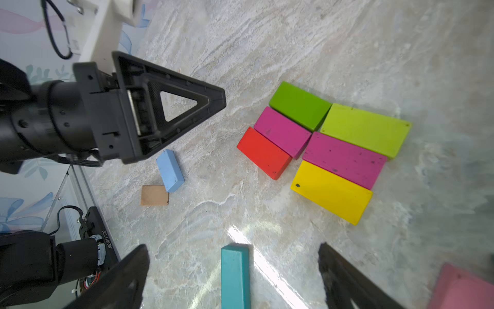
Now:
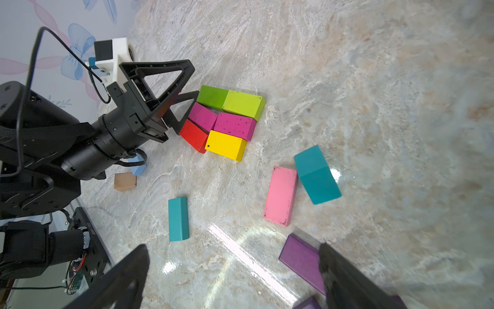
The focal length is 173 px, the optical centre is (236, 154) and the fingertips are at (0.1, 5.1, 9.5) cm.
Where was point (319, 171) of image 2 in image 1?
out of view
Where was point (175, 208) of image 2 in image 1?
[234, 266]
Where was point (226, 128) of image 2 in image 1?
[328, 161]
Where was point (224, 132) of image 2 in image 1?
[326, 169]
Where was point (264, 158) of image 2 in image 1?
[411, 235]
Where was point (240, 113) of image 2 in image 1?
[359, 144]
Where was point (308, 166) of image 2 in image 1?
out of view
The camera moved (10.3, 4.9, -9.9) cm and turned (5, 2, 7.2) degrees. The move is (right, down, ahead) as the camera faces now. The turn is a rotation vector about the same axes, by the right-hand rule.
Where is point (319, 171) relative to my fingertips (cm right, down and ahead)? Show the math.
Same point in image 1: out of view, so can't triangulate
Estimated depth: about 17.4 cm
Right of the camera = (x - centre x) * depth / focal length = (319 - 236) * 17.4 / 173 = 8.3 cm
Down from the camera = (y - centre y) * depth / focal length = (171 - 154) * 17.4 / 173 = 1.7 cm
Offset = (right, down, depth) - fingertips = (8.3, 1.7, 17.4) - (0.1, 5.1, 9.5) = (8.2, -3.4, 7.9) cm
Between the fingers? no
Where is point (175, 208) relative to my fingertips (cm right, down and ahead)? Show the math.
Same point in image 1: (234, 266)
Lens distortion: small
Corrected for the turn = (234, 266) rotated by (-5, -2, -7.2) degrees = (244, 288)
Parallax in y = 288 - 208 = 80 px
Pixels from centre = 288 - 154 = 134 px
Depth = (focal length * move down - pixels from centre * move ahead) / parallax = (173 * 4.9 - 134 * (-9.9)) / 80 = (847.7 - (-1326.6)) / 80 = 2174.3 / 80 = 27.2 cm
Right of the camera: about -9.5 cm
Down from the camera: about 7.9 cm
Offset = (right, down, depth) - fingertips = (-9.5, 7.9, 27.2) - (0.1, 5.1, 9.5) = (-9.6, 2.8, 17.7) cm
Between the fingers? no
